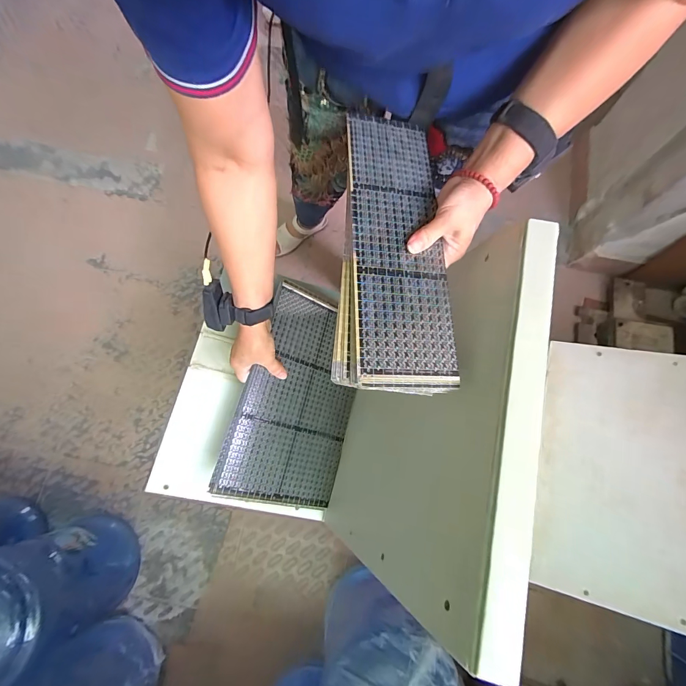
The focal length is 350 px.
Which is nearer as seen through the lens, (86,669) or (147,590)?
(86,669)

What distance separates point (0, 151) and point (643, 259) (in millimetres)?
2324

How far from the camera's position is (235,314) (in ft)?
1.543

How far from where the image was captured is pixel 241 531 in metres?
1.027

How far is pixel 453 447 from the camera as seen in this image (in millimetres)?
380

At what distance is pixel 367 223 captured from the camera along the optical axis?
38.4 centimetres

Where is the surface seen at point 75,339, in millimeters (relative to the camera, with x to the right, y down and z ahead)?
(-1041, -15, 1357)

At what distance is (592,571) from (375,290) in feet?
1.883

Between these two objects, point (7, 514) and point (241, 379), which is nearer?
point (241, 379)

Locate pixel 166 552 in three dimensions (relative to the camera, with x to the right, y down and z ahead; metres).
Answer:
(-0.519, 0.617, 1.027)

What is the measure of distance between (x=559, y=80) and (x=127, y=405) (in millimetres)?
1268

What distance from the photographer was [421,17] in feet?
0.762

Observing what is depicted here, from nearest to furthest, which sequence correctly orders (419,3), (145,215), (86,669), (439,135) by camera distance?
(419,3) → (439,135) → (86,669) → (145,215)

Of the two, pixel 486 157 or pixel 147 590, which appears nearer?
pixel 486 157

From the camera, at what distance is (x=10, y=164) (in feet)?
4.342

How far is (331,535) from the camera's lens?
3.312ft

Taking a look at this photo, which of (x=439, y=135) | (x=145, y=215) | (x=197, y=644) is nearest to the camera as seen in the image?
(x=439, y=135)

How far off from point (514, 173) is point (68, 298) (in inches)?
64.85

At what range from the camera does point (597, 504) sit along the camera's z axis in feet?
1.868

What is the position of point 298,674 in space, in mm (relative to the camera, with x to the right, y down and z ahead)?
(-112, 836, 879)

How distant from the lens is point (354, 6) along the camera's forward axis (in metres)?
0.230

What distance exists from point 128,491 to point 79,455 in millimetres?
204

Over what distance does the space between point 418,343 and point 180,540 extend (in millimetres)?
1058
